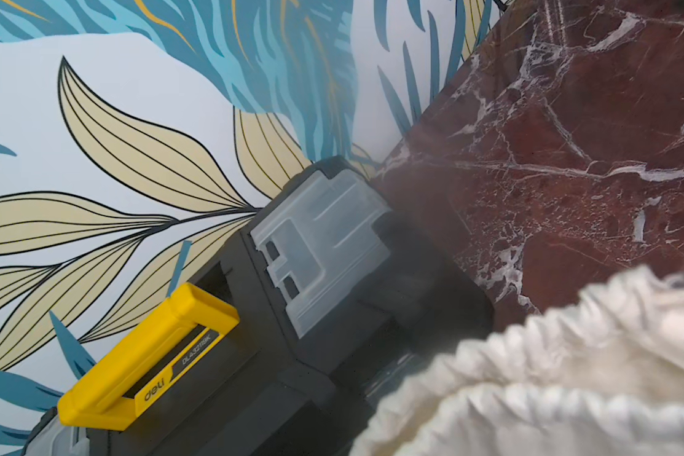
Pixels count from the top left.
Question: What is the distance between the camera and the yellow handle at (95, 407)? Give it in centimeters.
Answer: It's about 28.5 cm away.

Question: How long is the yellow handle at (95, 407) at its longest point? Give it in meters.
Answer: 0.125 m end to end.

